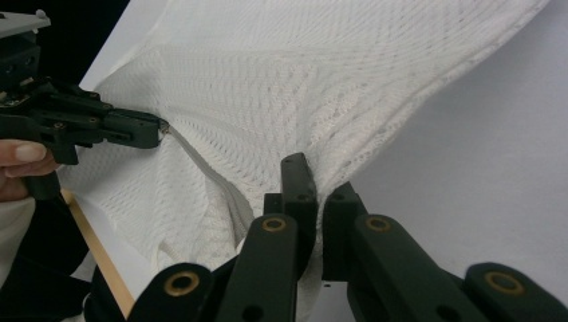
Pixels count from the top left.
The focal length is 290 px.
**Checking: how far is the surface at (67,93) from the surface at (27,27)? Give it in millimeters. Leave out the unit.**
55

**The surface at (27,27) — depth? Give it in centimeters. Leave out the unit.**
20.7

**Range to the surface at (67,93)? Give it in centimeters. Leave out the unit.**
24.7

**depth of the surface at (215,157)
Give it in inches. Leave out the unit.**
8.2

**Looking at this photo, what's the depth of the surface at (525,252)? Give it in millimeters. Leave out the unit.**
110

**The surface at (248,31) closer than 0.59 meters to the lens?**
yep

